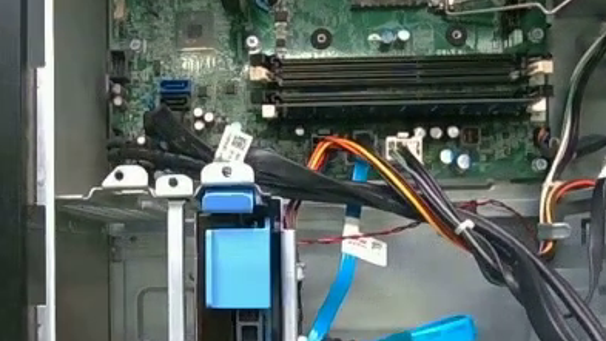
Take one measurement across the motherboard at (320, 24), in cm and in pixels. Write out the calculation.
True size: about 24.3 cm
Endpoints: (111, 24), (548, 24)
Size in pixels = 548 - 111 = 437 px
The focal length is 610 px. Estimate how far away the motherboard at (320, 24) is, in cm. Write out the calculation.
Depth = focal length * true size / size in pixels = 610 * 24.3 / 437 = 33.9 cm
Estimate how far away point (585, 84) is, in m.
0.329
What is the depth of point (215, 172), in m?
0.202
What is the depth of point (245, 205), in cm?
19.8
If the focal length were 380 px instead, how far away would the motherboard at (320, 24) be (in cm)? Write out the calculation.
Depth = focal length * true size / size in pixels = 380 * 24.3 / 437 = 21.1 cm
